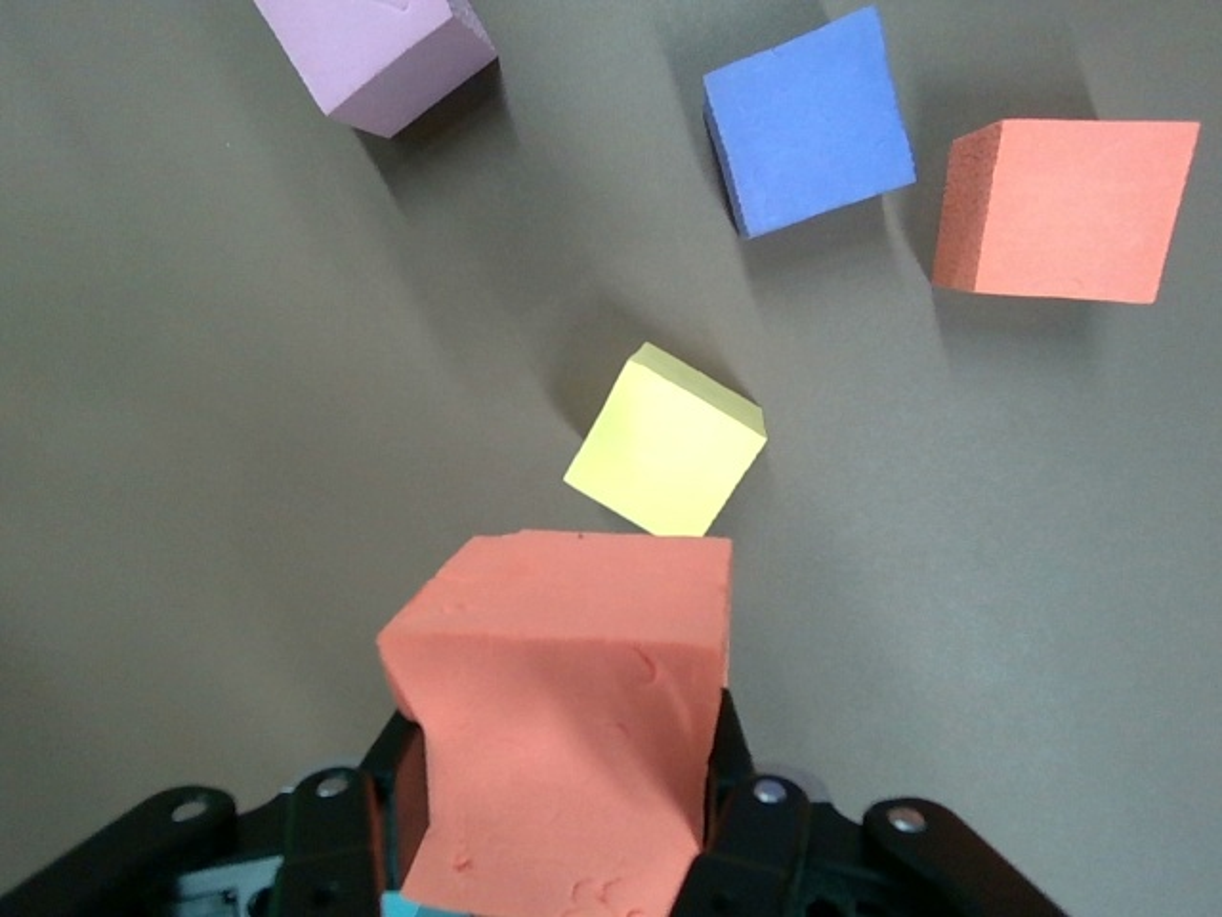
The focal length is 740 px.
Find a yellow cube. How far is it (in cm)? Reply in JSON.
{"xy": [663, 457], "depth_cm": 30.3}
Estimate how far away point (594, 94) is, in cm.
32.2
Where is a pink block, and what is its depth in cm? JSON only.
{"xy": [379, 62], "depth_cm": 27.3}
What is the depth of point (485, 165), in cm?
33.6
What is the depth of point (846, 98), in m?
0.26
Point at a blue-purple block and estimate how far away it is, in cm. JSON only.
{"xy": [804, 119], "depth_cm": 26.1}
